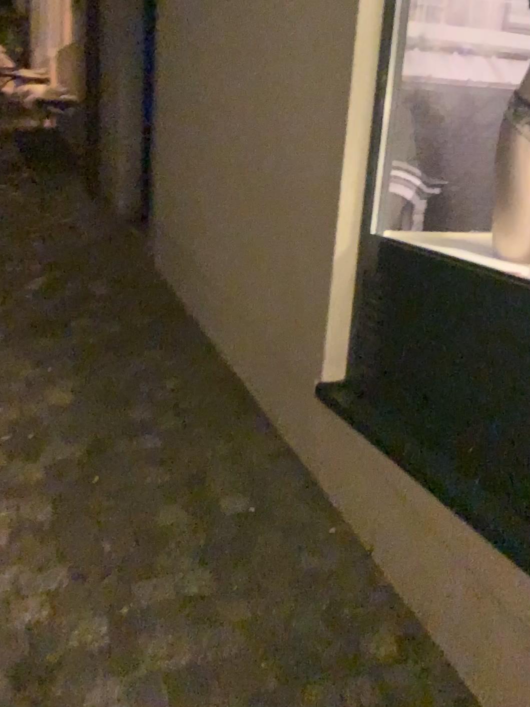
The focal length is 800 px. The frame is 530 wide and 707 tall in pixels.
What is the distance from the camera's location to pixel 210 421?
2858 millimetres

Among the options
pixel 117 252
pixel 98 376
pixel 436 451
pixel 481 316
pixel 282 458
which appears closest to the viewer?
pixel 481 316

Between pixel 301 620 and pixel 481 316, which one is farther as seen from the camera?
pixel 301 620

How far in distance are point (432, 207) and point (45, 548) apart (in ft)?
4.81

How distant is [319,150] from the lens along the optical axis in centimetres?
234

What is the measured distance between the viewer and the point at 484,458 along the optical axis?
1756 mm

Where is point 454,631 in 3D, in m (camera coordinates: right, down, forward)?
(0.41, 0.60, 1.78)

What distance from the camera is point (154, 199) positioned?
4.45 metres

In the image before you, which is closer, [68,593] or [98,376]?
[68,593]

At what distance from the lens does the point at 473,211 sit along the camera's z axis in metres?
2.47

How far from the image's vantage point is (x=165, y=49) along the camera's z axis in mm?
3995

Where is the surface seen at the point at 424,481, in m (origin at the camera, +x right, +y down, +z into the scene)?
(0.38, 0.30, 1.91)

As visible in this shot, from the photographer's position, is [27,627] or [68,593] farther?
[68,593]

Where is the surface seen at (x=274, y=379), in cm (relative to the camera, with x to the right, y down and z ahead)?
(3, 9, 272)

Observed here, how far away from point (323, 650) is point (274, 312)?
116 cm

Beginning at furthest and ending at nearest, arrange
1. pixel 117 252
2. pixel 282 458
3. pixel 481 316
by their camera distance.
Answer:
pixel 117 252 > pixel 282 458 > pixel 481 316

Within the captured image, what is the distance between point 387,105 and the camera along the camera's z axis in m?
2.21

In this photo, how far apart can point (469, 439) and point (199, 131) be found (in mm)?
2143

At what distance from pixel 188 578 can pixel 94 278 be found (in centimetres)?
250

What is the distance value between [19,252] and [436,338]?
3.22m

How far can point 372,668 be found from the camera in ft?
5.94

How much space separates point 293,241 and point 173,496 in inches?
34.0

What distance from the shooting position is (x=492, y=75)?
2.33 meters
